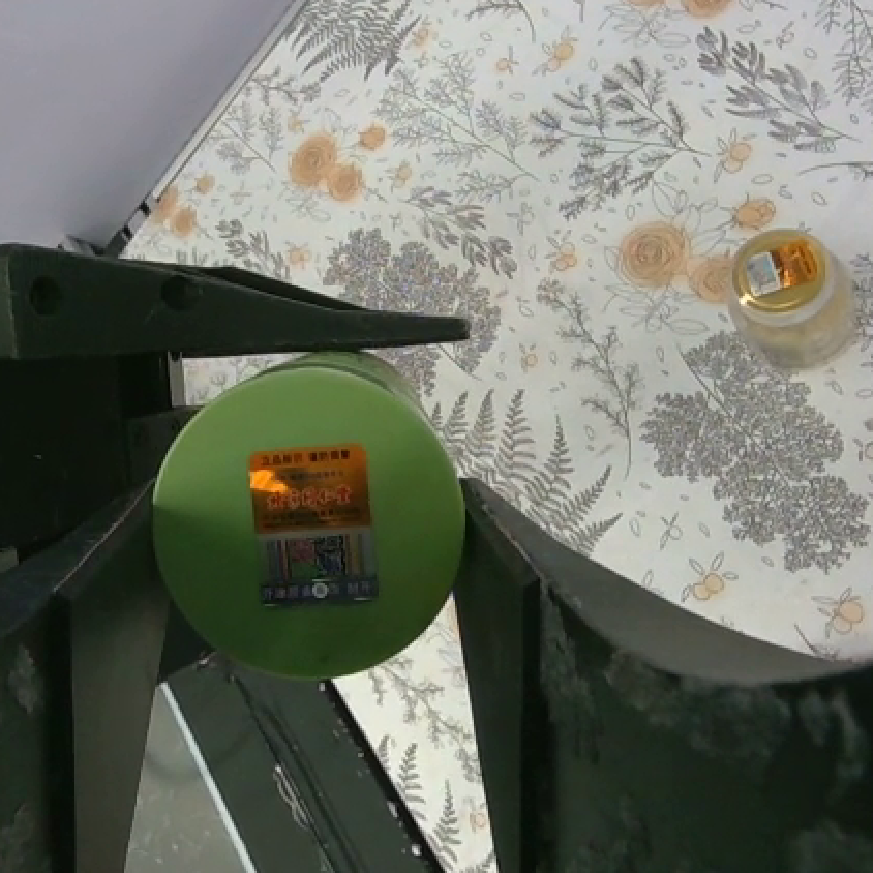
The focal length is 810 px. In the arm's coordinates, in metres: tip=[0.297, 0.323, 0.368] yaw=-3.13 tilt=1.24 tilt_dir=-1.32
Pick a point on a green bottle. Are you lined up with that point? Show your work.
Green bottle: at (305, 499)
Spot straight below the gripper: (306, 499)
Offset right in the picture ≈ 0.014 m
Offset up in the picture ≈ -0.003 m
Picture right, in the arm's axes = (cos(yaw), sin(yaw)) = (cos(-3.13), sin(-3.13)) = (-1.000, -0.012)
Picture up, in the arm's axes = (-sin(yaw), cos(yaw)) = (0.012, -1.000)
Move = offset right × picture right + offset up × picture up = 0.014 × (-1.000, -0.012) + (-0.003) × (0.012, -1.000) = (-0.014, 0.003) m
Target = tip + move = (0.297, 0.323) + (-0.014, 0.003) = (0.283, 0.326) m
Length of the move = √((-0.014)² + 0.003²) = 0.014 m
Lined up (within 0.02 m)? 0.014 < 0.02, so yes
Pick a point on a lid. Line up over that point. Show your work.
Lid: at (778, 269)
Spot straight below the gripper: (306, 499)
Offset right in the picture ≈ 0.067 m
Offset up in the picture ≈ 0.123 m
Picture right, in the arm's axes = (cos(yaw), sin(yaw)) = (cos(-3.13), sin(-3.13)) = (-1.000, -0.012)
Picture up, in the arm's axes = (-sin(yaw), cos(yaw)) = (0.012, -1.000)
Move = offset right × picture right + offset up × picture up = 0.067 × (-1.000, -0.012) + 0.123 × (0.012, -1.000) = (-0.066, -0.124) m
Target = tip + move = (0.297, 0.323) + (-0.066, -0.124) = (0.231, 0.199) m
Length of the move = √((-0.066)² + (-0.124)²) = 0.140 m
Lined up already (within 0.02 m)? 0.140 ≥ 0.02, so no
